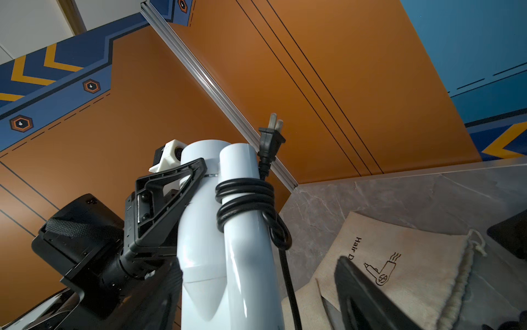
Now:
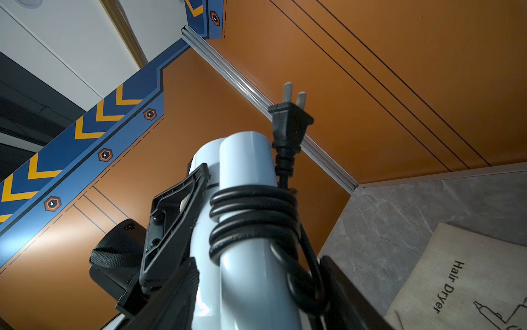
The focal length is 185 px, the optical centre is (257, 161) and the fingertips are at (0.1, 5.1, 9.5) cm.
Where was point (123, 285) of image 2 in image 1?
[74, 258]
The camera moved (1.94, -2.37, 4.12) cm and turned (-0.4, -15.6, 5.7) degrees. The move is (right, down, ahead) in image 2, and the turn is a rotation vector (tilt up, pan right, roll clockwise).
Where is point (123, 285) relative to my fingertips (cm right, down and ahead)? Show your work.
Same point in image 1: (74, 258)
Lens distortion: small
With the camera's turn undone = (74, 258) rotated by (0.4, 15.6, -5.7) degrees = (162, 251)
Shift in x = 162 - 123 = 39 px
Pixels from centre = 162 - 257 = -95 px
Depth = (focal length × move right - pixels from centre × move ahead) / shift = (185 × 1.94 - (-95) × 4.12) / 39 = (358.9 - (-391.4)) / 39 = 750.3 / 39 = 19.2 cm
Right of the camera ≈ -14.0 cm
Down from the camera ≈ 12.1 cm
From the fingertips = (right, down, depth) - fingertips = (-14.0, 12.1, 19.2) - (0.1, 5.1, 9.5) = (-14.1, 7.0, 9.7) cm
Would the fingertips close on that exact spot? no
